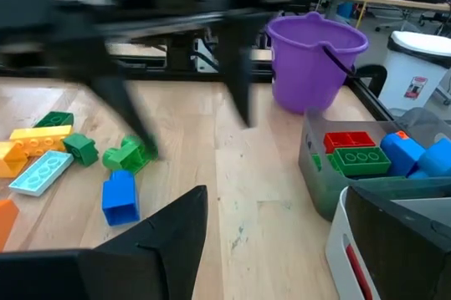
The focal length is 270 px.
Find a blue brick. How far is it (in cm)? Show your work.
Location: (119, 195)
Edges: (115, 171), (122, 223)
Size in pixels = sqrt((122 - 115)^2 + (223 - 171)^2) = 52 px
Actual size ≈ 5.8 cm
Depth = focal length * actual size / size in pixels = 270 * 5.8 / 52 = 30.1 cm
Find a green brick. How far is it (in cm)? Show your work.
Location: (79, 144)
Edges: (71, 135), (93, 161)
Size in pixels = sqrt((93 - 71)^2 + (161 - 135)^2) = 34 px
Actual size ≈ 4.2 cm
Depth = focal length * actual size / size in pixels = 270 * 4.2 / 34 = 33.4 cm
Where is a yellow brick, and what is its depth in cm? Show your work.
Location: (37, 140)
Edges: (41, 128), (42, 154)
Size in pixels = sqrt((42 - 41)^2 + (154 - 128)^2) = 26 px
Actual size ≈ 3.3 cm
Depth = focal length * actual size / size in pixels = 270 * 3.3 / 26 = 34.3 cm
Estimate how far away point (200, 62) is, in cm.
55.0
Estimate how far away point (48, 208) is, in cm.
29.4
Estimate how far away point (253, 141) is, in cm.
41.7
